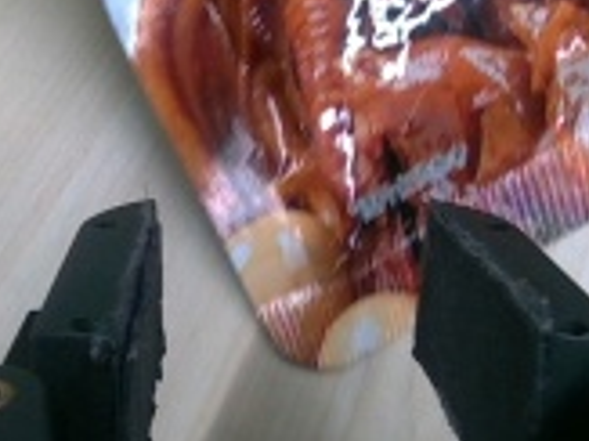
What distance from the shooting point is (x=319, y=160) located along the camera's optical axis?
0.14m

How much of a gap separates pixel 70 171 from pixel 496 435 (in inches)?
3.85

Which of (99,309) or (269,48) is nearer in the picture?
(99,309)

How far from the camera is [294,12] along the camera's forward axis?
15.0 cm

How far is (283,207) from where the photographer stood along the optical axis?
0.463 feet

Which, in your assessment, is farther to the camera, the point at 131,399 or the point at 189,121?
the point at 189,121

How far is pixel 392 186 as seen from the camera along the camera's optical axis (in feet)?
0.47

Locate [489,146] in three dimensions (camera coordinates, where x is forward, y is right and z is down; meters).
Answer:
(0.148, 0.035, -0.014)

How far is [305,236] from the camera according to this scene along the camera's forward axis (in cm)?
14.0

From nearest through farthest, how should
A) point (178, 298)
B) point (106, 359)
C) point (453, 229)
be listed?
point (106, 359)
point (453, 229)
point (178, 298)

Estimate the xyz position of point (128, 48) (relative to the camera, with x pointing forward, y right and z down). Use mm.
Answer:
(149, -32, -33)

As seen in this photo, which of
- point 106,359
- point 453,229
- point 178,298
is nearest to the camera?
point 106,359

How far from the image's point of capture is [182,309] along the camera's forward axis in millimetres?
140

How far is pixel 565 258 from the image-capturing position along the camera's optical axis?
0.15m

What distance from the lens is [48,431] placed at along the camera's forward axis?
6.3 cm

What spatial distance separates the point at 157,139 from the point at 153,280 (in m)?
0.06

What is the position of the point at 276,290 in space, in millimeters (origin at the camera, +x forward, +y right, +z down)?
(139, -4, 12)

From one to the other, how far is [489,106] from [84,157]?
7.7 cm

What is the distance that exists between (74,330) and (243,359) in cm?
6.9

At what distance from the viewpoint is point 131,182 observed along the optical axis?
5.86 inches
